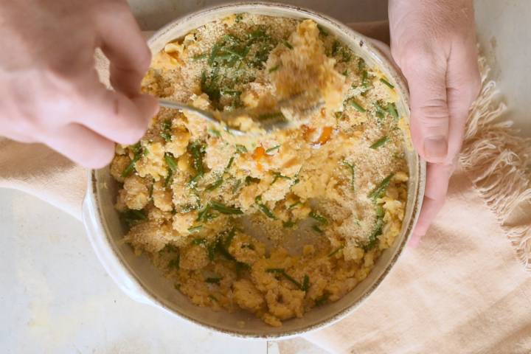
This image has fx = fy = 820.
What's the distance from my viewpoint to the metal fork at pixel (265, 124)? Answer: ~0.472 m
